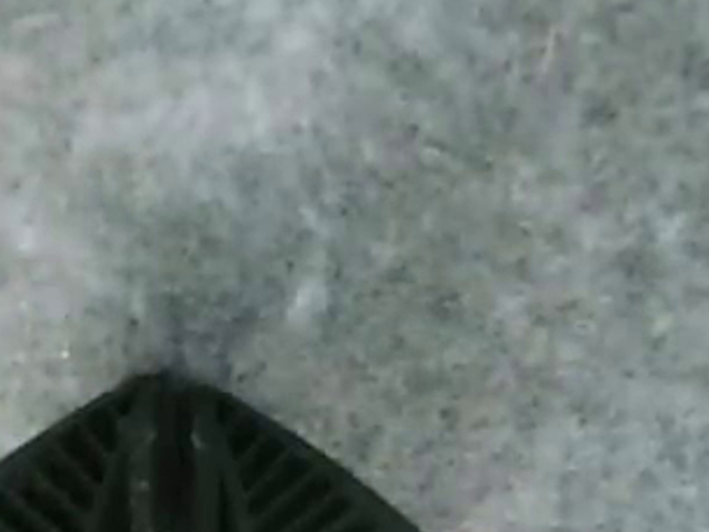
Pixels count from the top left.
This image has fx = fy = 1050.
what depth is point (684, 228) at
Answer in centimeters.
about 12.0 centimeters
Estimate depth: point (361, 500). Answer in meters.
about 0.102 meters
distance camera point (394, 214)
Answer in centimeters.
about 11.5 centimeters
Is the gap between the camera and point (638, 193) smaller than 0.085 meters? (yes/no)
no
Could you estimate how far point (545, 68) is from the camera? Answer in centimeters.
about 11.3 centimeters
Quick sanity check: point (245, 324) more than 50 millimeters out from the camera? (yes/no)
yes
